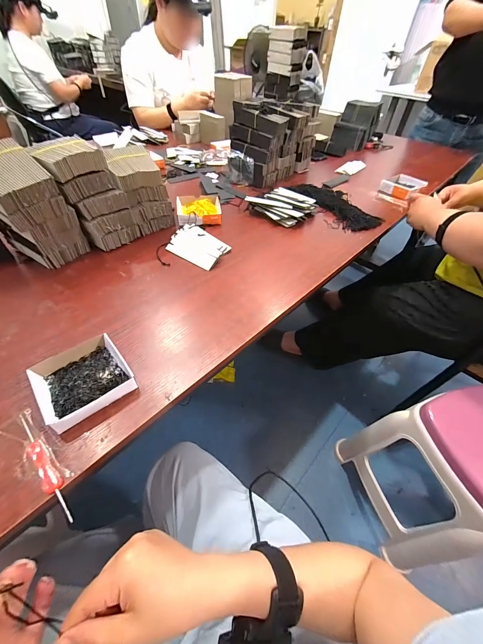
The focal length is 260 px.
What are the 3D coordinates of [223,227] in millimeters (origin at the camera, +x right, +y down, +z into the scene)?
(-45, -244, 679)

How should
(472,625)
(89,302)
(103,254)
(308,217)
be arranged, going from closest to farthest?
1. (472,625)
2. (89,302)
3. (103,254)
4. (308,217)

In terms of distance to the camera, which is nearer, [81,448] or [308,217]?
[81,448]

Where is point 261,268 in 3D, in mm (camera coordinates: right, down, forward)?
(42, -115, 561)

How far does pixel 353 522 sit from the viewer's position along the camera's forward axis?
0.867 m

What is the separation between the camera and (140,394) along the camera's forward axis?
1.168 ft

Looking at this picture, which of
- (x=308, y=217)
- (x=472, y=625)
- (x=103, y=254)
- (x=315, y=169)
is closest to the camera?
(x=472, y=625)

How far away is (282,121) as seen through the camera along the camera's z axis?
77.8cm

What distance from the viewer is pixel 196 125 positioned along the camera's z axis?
1.154 meters

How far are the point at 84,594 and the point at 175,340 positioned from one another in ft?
0.920

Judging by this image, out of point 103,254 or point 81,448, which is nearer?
point 81,448

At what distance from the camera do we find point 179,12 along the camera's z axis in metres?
1.186

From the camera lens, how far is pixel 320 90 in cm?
136.4

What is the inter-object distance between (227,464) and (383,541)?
53.7cm

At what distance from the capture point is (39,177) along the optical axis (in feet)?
1.421

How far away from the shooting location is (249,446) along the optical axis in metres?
0.939

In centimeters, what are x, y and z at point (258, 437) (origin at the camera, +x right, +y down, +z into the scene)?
(6.3, 42.9, 97.3)

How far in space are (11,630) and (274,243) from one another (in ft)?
2.130

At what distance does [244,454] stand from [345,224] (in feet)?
2.622

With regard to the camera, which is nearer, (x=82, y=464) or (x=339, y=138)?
(x=82, y=464)

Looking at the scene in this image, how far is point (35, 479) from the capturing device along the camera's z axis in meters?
0.278

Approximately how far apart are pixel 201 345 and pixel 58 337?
222 millimetres

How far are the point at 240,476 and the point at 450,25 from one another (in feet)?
6.294
